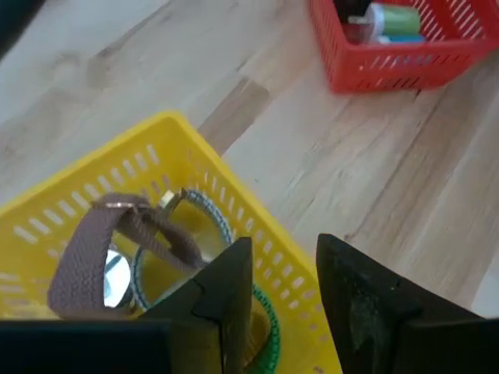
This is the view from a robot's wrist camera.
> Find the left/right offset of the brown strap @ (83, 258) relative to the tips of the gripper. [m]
Left by 0.075 meters
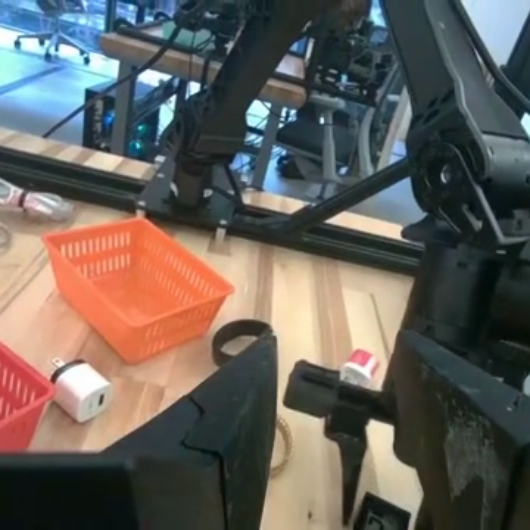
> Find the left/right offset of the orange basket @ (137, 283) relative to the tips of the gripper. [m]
Left by 0.182 meters
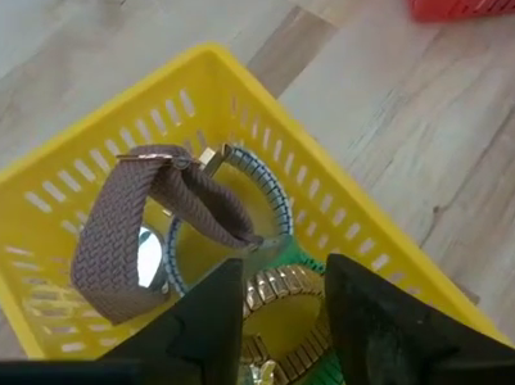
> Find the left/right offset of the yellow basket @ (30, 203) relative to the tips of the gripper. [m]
Left by 0.094 meters
